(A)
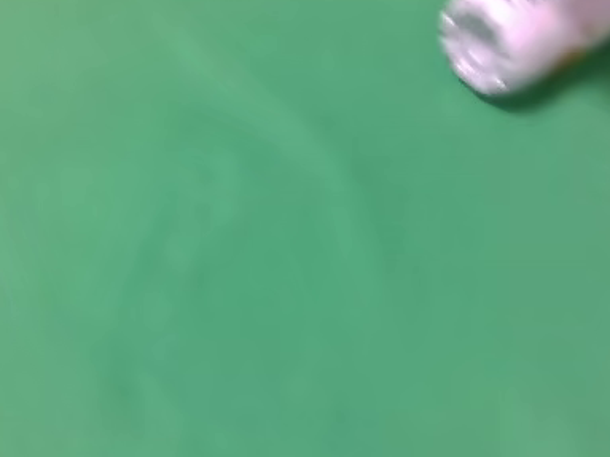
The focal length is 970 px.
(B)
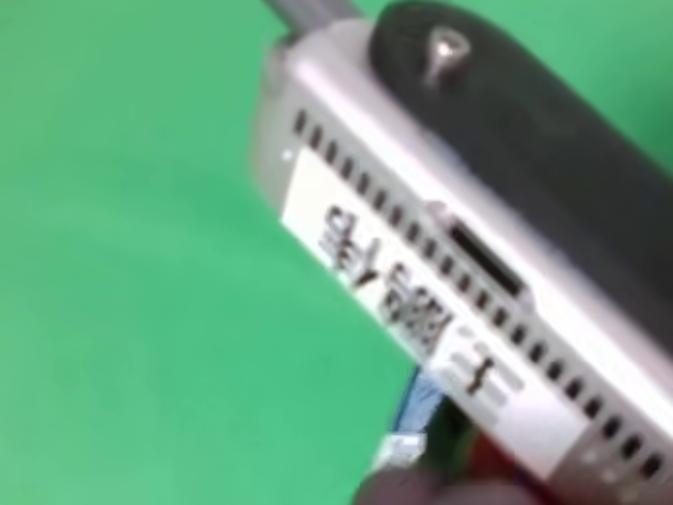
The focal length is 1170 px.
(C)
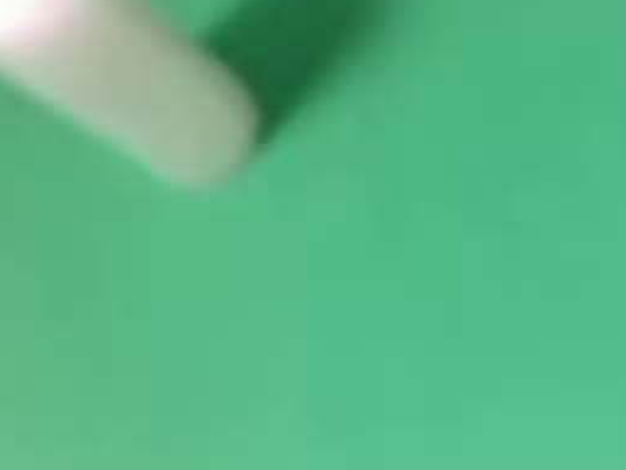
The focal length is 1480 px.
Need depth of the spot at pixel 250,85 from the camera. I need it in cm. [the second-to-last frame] 45.0 cm
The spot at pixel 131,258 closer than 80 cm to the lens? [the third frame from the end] yes
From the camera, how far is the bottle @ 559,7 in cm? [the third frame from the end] 42.4 cm
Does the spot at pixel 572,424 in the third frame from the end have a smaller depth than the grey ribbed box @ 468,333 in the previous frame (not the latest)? no
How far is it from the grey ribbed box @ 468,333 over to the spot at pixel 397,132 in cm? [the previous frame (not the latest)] 2.5 cm
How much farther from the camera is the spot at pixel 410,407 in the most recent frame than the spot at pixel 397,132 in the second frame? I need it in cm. 38.2 cm
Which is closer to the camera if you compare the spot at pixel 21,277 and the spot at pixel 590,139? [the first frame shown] the spot at pixel 21,277
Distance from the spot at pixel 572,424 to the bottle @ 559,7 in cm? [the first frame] 17.7 cm
